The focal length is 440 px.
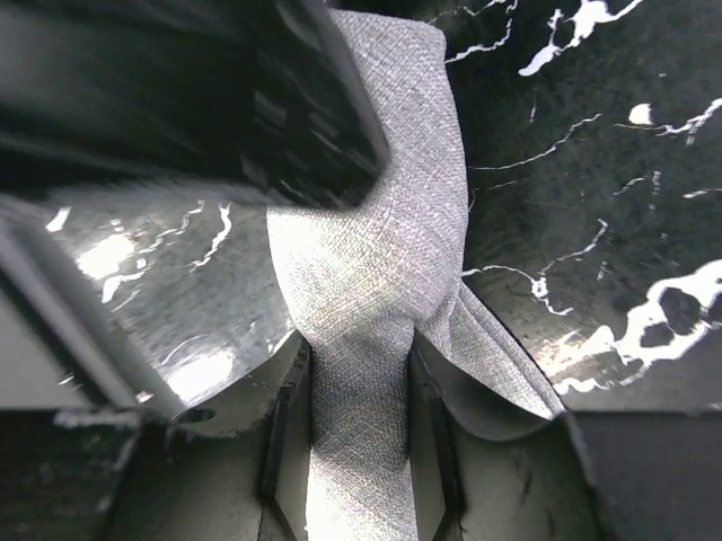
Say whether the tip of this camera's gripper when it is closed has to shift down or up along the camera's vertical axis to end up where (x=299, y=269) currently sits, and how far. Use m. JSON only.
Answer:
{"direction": "up", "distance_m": 0.021}

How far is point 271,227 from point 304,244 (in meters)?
0.013

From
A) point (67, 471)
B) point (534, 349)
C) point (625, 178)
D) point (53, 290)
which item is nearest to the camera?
point (67, 471)

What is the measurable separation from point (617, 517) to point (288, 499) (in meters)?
0.062

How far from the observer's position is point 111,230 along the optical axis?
6.68 inches

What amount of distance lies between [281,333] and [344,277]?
0.067m

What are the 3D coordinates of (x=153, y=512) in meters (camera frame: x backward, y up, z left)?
(-0.038, -0.020, 0.018)

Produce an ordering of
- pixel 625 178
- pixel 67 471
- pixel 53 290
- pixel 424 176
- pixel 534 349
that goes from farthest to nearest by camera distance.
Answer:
1. pixel 53 290
2. pixel 534 349
3. pixel 625 178
4. pixel 424 176
5. pixel 67 471

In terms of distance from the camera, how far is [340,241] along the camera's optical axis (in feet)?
0.357

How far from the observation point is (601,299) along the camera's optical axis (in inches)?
5.58

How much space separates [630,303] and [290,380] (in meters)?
0.111

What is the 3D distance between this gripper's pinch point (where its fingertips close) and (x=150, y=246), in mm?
88

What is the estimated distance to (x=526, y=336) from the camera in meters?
0.150

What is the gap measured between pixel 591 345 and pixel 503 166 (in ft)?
0.219

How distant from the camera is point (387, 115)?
10.7 centimetres

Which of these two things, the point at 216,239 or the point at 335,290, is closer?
the point at 335,290

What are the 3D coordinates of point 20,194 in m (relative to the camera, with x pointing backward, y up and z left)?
(-0.045, 0.008, 0.036)

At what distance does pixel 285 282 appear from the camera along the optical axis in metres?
0.120

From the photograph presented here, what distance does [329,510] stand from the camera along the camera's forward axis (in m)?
0.124

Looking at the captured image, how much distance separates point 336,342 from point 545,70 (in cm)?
9.8

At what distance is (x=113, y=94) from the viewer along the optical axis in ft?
0.148

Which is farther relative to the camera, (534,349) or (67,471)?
(534,349)

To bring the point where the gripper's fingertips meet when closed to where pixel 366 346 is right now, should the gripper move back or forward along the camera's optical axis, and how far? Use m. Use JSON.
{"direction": "back", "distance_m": 0.035}

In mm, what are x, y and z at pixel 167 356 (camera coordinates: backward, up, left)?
(-182, -34, 82)

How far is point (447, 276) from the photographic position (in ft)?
0.389

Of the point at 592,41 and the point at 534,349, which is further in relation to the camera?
the point at 534,349

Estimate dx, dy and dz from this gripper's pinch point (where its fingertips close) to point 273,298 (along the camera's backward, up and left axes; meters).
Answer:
(-0.015, 0.011, 0.032)
